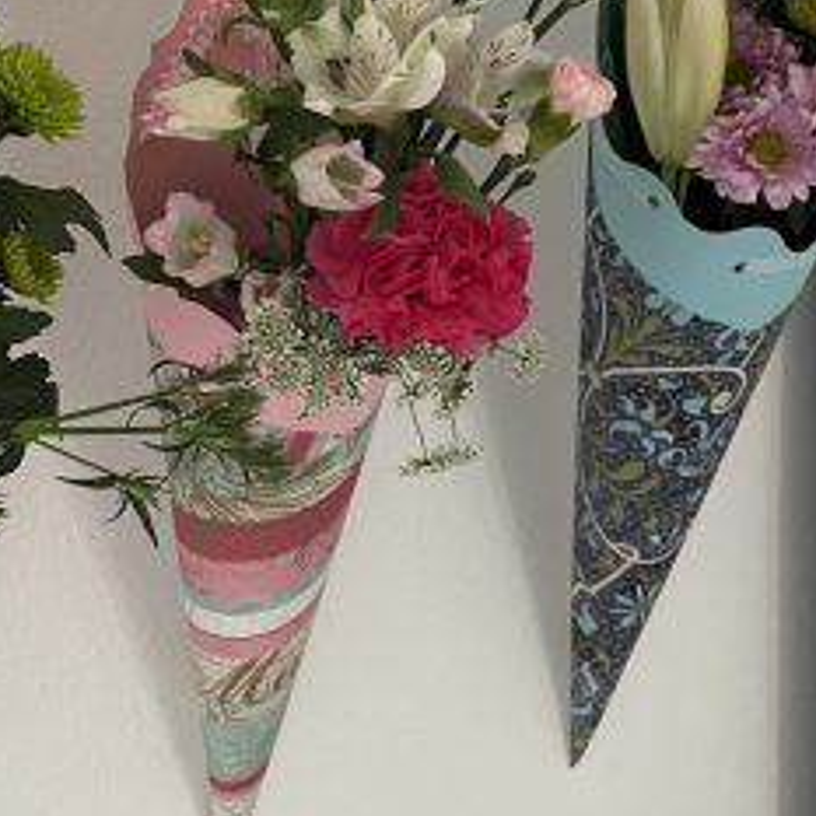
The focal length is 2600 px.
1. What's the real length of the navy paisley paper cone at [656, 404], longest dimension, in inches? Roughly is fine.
Around 9 in, longest side.
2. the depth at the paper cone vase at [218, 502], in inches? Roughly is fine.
The depth is 36 in.
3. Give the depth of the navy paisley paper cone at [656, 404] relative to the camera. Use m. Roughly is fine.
Its depth is about 1.02 m.
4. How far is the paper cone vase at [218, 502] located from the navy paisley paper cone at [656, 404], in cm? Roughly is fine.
About 21 cm.
